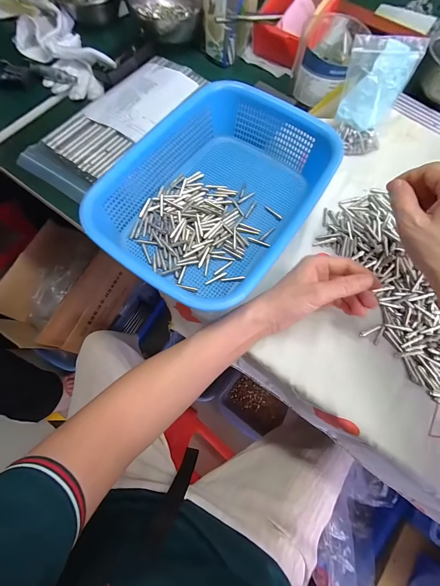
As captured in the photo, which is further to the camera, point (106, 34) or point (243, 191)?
point (106, 34)

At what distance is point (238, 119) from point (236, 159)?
5.2cm

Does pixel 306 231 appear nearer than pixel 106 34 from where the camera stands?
Yes

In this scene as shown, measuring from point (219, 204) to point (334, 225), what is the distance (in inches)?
6.19

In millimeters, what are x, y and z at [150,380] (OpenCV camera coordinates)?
(-67, 85, 264)

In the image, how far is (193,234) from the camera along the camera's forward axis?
0.348m

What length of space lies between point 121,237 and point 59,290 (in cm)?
47.4

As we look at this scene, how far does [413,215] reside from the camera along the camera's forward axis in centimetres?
22.2

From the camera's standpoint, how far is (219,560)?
0.306 metres

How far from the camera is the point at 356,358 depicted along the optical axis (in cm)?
30.9

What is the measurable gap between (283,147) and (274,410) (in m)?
0.791

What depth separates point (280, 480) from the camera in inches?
17.96

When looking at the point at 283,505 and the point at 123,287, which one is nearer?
the point at 283,505

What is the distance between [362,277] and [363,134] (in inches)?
10.45

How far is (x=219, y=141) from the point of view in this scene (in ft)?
1.317

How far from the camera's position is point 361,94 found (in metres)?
0.360

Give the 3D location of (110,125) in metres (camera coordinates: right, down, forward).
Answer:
(-0.156, -0.240, 0.388)

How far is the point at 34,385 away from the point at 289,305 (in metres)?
0.886

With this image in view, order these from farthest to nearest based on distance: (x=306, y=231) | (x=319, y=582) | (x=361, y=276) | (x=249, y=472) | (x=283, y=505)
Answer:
(x=319, y=582), (x=249, y=472), (x=283, y=505), (x=306, y=231), (x=361, y=276)

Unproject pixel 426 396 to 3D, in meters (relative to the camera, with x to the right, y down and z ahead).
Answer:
(0.224, 0.112, 0.295)

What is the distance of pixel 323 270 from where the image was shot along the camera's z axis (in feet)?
0.921

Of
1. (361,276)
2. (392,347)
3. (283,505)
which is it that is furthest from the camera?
(283,505)

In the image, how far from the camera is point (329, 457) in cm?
49.3
